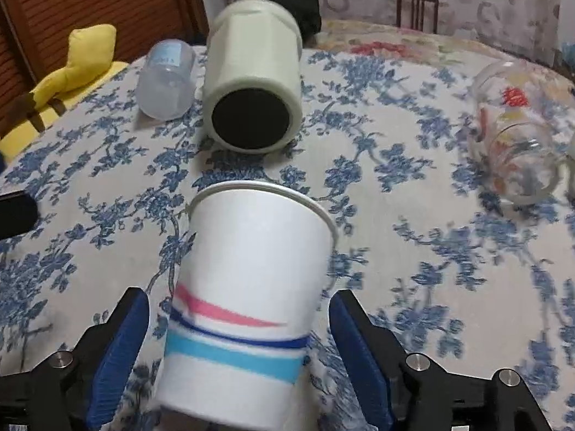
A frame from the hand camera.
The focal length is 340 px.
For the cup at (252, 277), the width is 5cm.
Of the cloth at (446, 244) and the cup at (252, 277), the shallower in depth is the cup.
